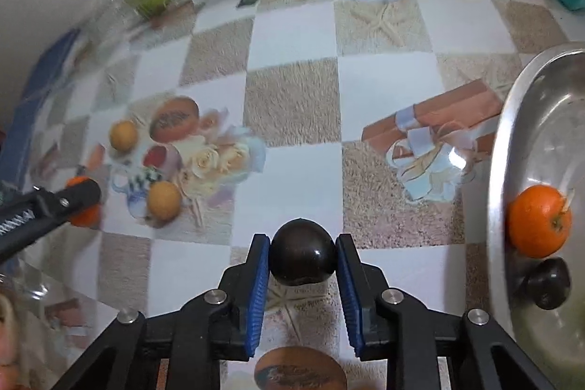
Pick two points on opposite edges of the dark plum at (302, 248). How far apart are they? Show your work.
Actual size ≈ 2.8 cm
Edges: (302, 218), (302, 285)
Size in pixels = 285 - 218 = 67 px
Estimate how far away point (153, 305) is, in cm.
16.7
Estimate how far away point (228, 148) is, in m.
0.19
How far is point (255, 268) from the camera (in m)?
0.09
